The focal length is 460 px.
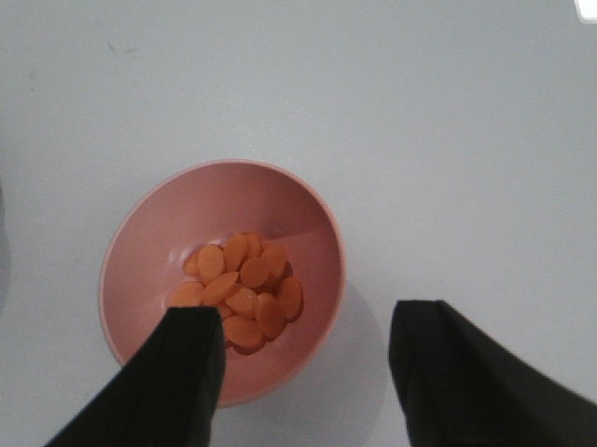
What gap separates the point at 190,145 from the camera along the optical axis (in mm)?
361

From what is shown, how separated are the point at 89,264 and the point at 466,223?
0.862ft

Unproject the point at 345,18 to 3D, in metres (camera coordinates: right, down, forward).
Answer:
(0.043, -0.168, 0.397)

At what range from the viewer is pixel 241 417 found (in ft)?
0.889

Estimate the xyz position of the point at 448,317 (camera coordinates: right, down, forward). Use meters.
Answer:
(0.034, 0.023, 0.102)

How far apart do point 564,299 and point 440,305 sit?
0.697ft

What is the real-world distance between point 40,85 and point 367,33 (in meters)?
0.291

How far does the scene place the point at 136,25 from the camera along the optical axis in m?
0.430

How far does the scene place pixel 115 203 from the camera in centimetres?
34.8

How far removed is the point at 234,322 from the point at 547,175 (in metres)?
0.226

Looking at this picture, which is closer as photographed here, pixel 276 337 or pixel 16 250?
pixel 276 337

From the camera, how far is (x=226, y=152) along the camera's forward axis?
354 mm

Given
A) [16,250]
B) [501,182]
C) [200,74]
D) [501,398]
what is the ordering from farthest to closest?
[200,74] → [16,250] → [501,182] → [501,398]

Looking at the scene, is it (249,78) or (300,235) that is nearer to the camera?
(300,235)

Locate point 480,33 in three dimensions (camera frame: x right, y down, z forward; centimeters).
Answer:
(14.8, -14.4, 36.9)

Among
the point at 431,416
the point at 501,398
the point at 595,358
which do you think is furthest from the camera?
the point at 595,358

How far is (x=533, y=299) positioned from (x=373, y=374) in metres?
0.106

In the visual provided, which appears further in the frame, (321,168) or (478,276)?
(321,168)

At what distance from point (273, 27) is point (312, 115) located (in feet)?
0.340

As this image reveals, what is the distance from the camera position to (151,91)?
39.2 cm

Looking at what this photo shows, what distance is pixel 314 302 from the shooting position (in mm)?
260

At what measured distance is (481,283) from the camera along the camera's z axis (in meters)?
0.285

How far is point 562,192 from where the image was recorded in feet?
0.996
